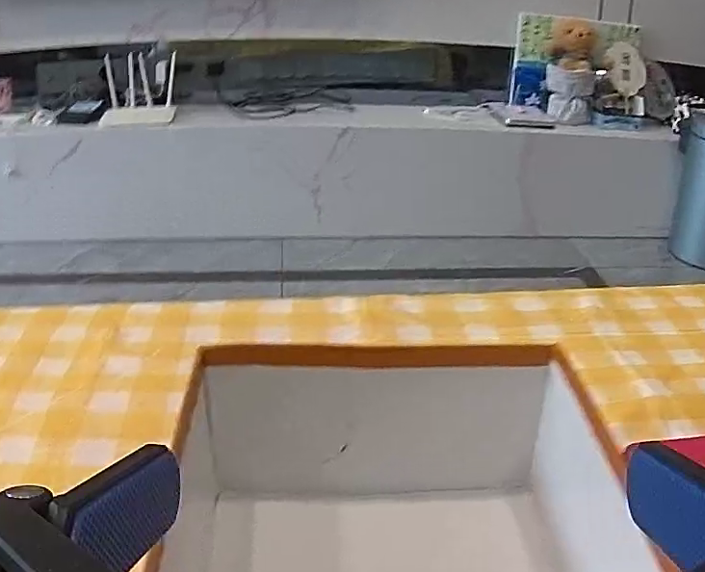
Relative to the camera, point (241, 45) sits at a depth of 1.86 m.
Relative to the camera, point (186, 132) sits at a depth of 1.71 m.
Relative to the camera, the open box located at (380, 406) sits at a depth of 0.42 m.
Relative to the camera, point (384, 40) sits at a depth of 1.89 m.
